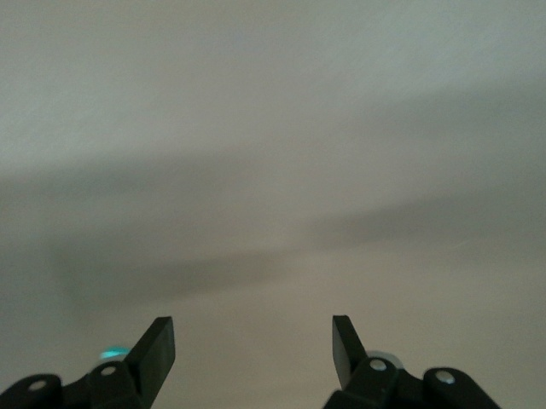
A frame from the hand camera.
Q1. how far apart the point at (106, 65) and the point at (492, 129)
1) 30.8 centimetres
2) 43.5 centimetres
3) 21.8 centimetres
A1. 1

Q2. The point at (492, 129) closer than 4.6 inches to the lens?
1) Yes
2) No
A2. 2

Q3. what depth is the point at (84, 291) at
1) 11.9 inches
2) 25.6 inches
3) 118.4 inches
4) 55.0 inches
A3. 1

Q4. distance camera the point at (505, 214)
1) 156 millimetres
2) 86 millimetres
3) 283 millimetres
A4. 3

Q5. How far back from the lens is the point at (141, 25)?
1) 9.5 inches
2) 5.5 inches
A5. 1

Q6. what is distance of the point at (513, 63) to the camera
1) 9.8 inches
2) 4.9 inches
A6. 1

